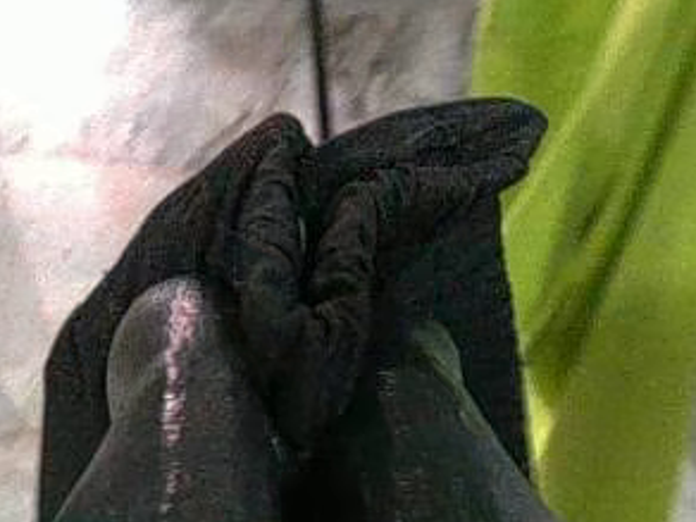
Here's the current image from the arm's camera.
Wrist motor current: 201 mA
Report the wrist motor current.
201 mA
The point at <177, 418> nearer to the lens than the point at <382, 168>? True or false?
True.
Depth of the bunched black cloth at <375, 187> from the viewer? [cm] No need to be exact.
9
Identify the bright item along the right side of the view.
It looks like a piece of yellow-green fabric with soft folds.
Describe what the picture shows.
Two dark gripper fingers are at a bunched piece of black cloth, with a pale, blotchy surface behind it and yellow-green fabric to the right.
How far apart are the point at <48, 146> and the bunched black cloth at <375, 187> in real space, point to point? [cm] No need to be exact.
123
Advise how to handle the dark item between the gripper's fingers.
Keep a gentle but steady grip on the gathered folds and lift slowly so the soft material doesn't slip or snag.
